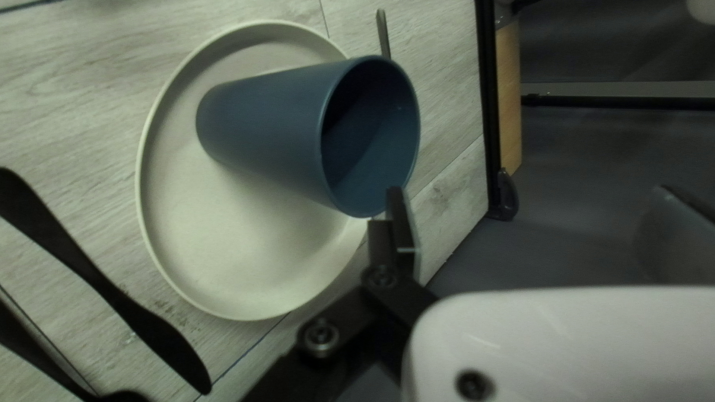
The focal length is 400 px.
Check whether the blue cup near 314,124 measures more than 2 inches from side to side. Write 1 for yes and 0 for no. 1
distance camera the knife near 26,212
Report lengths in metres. Approximately 0.235 metres
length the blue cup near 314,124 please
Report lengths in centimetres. Approximately 14.9 centimetres
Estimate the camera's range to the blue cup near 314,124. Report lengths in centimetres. Approximately 19.5 centimetres
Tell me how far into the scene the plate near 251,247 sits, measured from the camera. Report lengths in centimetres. Approximately 35.6 centimetres
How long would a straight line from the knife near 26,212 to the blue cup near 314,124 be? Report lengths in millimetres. Approximately 182 millimetres
